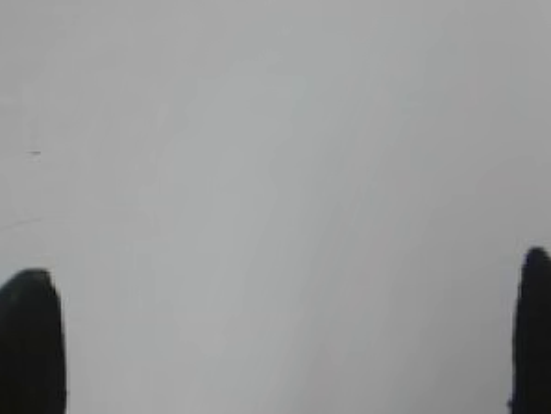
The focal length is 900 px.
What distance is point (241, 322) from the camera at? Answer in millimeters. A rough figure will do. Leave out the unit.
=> 362
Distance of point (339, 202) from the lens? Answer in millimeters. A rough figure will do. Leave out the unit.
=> 387
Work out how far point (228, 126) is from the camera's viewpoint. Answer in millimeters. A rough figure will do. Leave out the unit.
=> 411
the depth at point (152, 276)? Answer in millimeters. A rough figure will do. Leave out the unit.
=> 375
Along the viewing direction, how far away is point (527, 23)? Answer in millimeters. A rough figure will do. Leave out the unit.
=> 431
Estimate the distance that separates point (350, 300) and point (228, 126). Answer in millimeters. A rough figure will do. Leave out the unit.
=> 102
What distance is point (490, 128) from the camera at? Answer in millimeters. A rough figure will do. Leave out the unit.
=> 401
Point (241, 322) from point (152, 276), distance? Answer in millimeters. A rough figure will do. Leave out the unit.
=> 43
